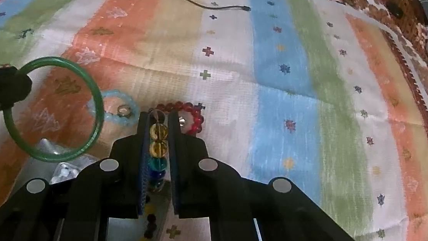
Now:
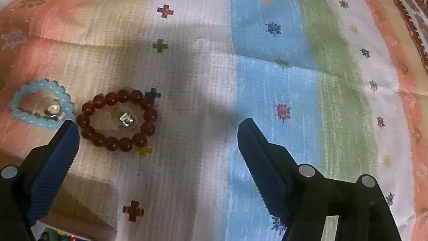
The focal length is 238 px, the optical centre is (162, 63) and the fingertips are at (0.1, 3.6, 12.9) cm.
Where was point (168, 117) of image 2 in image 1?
[210, 122]
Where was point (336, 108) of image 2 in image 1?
[331, 128]
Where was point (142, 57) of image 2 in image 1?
[191, 81]
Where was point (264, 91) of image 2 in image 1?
[277, 111]
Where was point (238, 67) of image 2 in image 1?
[259, 92]
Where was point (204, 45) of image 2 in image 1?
[235, 76]
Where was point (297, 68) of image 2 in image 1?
[302, 96]
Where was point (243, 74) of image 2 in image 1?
[262, 98]
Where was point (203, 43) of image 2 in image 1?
[234, 75]
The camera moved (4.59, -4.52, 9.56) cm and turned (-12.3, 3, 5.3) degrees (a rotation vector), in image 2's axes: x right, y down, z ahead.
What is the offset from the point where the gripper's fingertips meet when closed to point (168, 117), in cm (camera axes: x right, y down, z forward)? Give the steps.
Same point in image 1: (210, 122)
Lens distortion: small
With the camera's turn undone = (210, 122) rotated by (12.3, -3, -5.3) degrees = (199, 66)
Disparity in y = 66 - 117 = -51 px
Pixels from centre = 66 - 63 = 3 px
Depth = (focal length * move down - pixels from centre * move ahead) / disparity = (238 * (-4.52) - 3 * 9.56) / (-51) = (-1075.76 - 28.68) / (-51) = -1104.44 / (-51) = 21.7 cm
Right of the camera = (x - centre x) * depth / focal length = (168 - 162) * 21.7 / 238 = 0.5 cm
Down from the camera = (y - centre y) * depth / focal length = (117 - 63) * 21.7 / 238 = 4.9 cm
From the fingertips = (right, down, depth) - fingertips = (0.5, 4.9, 21.7) - (0.1, 3.6, 12.9) = (0.4, 1.3, 8.8) cm
Between the fingers? no
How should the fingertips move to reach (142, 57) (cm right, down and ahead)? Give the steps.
Same point in image 1: (191, 81)
Lens distortion: small
With the camera's turn undone = (191, 81) rotated by (12.3, -3, -5.3) degrees = (178, 28)
Disparity in x = 178 - 142 = 36 px
Pixels from centre = 178 - 162 = 16 px
Depth = (focal length * move right - pixels from centre * move ahead) / disparity = (238 * 4.59 - 16 * 9.56) / 36 = (1092.42 - 152.96) / 36 = 939.46 / 36 = 26.1 cm
Right of the camera = (x - centre x) * depth / focal length = (142 - 162) * 26.1 / 238 = -2.2 cm
Down from the camera = (y - centre y) * depth / focal length = (57 - 63) * 26.1 / 238 = -0.7 cm
From the fingertips = (right, down, depth) - fingertips = (-2.2, -0.7, 26.1) - (0.1, 3.6, 12.9) = (-2.3, -4.3, 13.2) cm
Between the fingers? no
